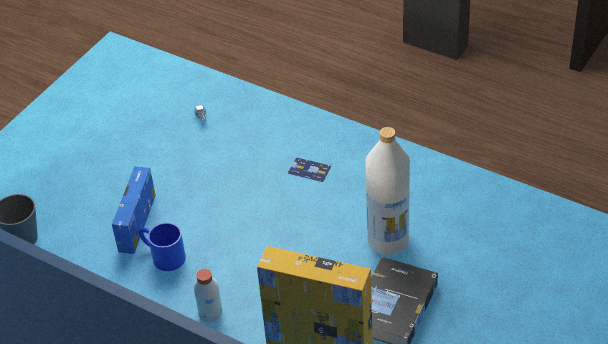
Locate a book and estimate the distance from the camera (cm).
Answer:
(399, 299), 244.5 cm

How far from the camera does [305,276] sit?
217.4cm

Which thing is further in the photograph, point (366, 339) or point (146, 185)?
point (146, 185)

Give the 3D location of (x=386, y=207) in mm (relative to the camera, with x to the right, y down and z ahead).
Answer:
(167, 71, 2474)

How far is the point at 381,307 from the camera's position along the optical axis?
243.4cm

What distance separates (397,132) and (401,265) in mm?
1291

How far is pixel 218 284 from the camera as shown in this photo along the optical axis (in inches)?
95.85

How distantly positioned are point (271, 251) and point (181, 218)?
1.665 ft

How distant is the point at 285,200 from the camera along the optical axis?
2704mm

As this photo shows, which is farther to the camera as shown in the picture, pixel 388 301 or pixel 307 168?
pixel 307 168

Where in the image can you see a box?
(133, 210)

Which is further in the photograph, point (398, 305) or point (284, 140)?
point (284, 140)

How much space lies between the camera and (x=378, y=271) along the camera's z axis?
2.500 meters

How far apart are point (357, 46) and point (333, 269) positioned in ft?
6.464

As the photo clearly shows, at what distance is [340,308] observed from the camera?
220.2 centimetres

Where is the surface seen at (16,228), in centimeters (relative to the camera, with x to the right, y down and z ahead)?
(-60.3, 11.8, 257.8)

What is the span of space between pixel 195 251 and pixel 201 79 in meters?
0.558

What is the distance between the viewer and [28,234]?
2612 millimetres

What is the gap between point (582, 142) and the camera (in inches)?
145.13
